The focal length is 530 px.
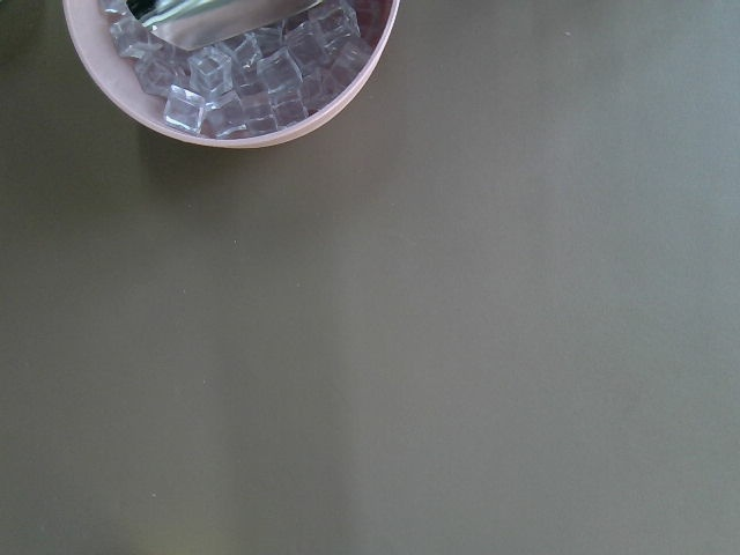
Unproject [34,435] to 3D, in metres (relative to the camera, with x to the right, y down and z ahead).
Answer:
(-0.265, 0.126, 0.419)

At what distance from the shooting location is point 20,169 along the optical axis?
1.377 ft

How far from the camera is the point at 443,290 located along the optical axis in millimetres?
400

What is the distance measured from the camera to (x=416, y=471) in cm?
40.1

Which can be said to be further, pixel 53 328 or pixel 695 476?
pixel 53 328

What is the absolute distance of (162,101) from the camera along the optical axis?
358mm

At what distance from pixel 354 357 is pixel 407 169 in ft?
0.48

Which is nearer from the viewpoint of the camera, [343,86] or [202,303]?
[343,86]

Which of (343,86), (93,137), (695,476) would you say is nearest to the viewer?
(343,86)

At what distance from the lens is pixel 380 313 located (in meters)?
0.40

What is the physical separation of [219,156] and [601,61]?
0.29 m

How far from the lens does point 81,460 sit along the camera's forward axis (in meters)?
0.42

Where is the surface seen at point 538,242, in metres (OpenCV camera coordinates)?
(0.123, -0.025, 0.396)

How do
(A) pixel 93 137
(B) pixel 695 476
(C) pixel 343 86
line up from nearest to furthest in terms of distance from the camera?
1. (C) pixel 343 86
2. (B) pixel 695 476
3. (A) pixel 93 137

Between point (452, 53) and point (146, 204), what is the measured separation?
26.0 centimetres

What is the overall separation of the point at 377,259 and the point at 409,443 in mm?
140

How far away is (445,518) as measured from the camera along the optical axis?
40.0 centimetres

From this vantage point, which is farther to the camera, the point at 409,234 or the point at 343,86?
the point at 409,234

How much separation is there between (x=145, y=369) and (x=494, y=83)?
0.34 metres

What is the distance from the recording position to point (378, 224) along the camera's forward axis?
0.40 metres

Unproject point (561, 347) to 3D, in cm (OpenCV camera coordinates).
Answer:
(14.0, 5.3, 39.5)

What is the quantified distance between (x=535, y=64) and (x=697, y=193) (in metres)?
0.15

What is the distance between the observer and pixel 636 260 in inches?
15.42
